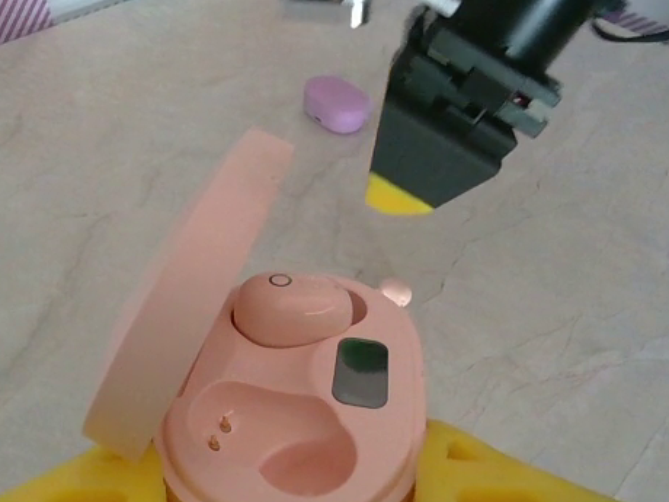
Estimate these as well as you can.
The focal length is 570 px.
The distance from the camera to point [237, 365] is 90 millimetres.
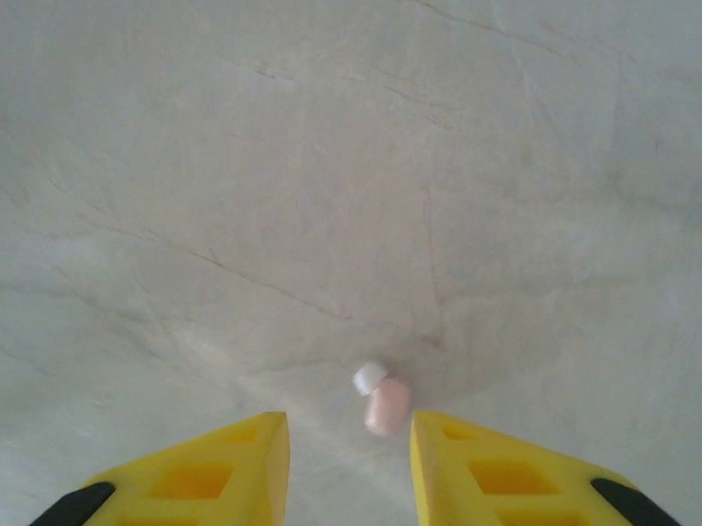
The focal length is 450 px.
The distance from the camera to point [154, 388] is 201 millimetres.
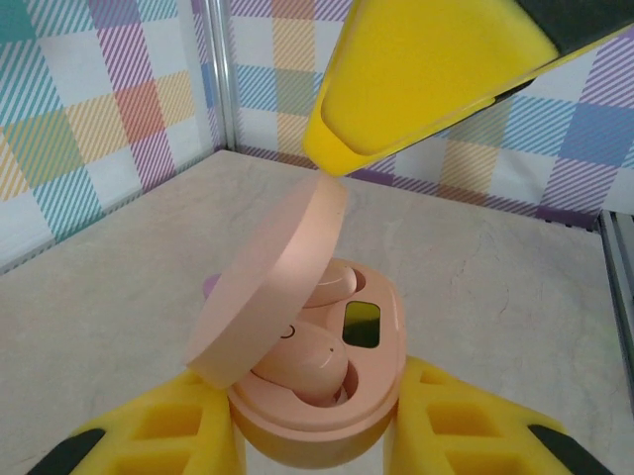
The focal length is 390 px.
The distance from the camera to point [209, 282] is 452 millimetres.
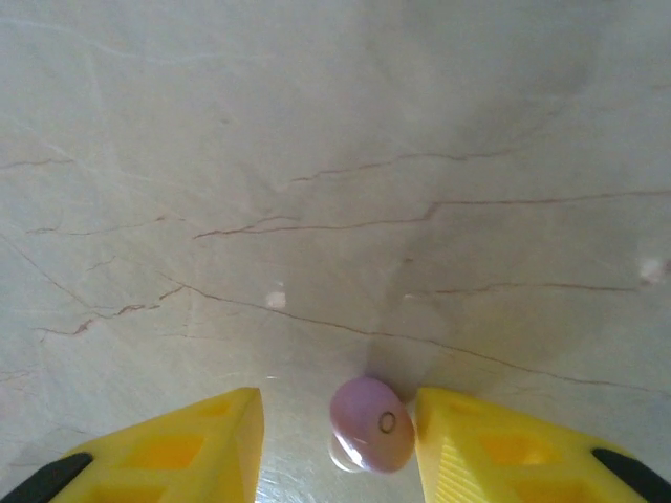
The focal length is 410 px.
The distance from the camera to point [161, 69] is 73 millimetres.
